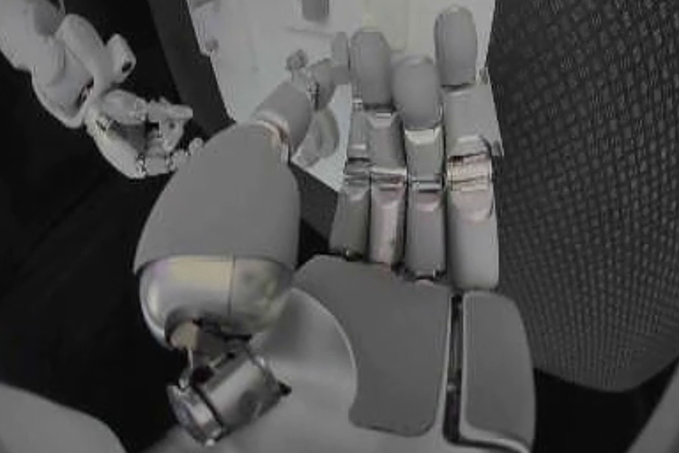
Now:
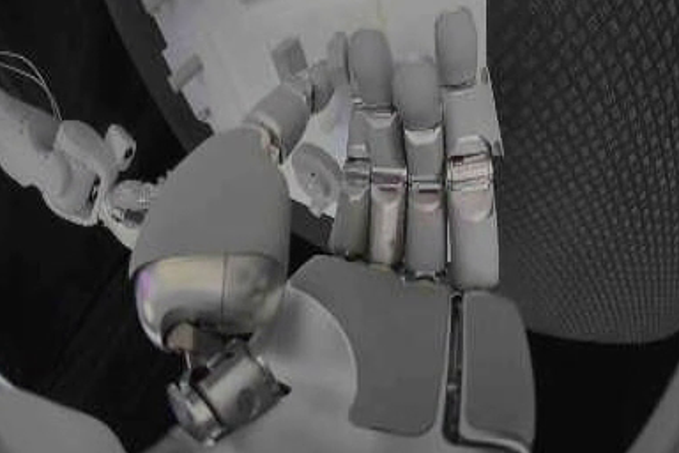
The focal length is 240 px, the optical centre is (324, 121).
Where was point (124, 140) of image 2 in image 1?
[125, 52]
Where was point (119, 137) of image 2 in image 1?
[120, 47]
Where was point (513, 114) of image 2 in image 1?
[507, 97]
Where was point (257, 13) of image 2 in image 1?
out of view
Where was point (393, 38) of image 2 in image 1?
out of view
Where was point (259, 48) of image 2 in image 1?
out of view
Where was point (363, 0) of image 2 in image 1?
out of view
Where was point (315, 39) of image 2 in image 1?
out of view
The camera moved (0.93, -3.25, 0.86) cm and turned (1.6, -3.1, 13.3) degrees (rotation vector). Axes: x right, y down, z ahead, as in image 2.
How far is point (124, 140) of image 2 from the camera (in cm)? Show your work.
Match in image 1: (125, 52)
Lens distortion: too large to triangulate
Estimated depth ≈ 29.4 cm
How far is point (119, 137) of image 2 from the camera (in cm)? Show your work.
Match in image 1: (120, 47)
Lens distortion: too large to triangulate
Estimated depth ≈ 29.4 cm
